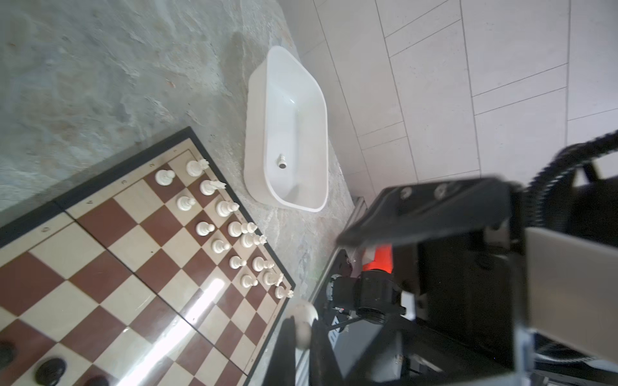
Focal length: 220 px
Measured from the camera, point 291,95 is 44.4 cm away.
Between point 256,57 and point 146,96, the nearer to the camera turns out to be point 146,96.
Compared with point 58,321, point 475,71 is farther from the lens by 26.7 cm.
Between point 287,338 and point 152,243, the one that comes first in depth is point 287,338.
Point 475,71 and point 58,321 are 69.7 cm apart.
